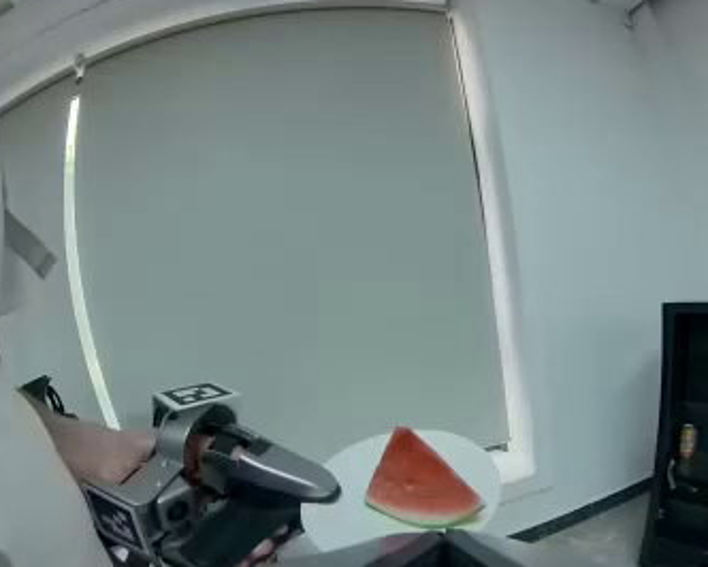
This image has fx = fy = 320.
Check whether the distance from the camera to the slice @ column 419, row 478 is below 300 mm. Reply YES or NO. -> YES
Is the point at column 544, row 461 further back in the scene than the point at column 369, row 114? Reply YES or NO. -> NO
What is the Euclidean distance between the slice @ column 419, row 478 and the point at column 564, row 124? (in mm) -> 1478 mm
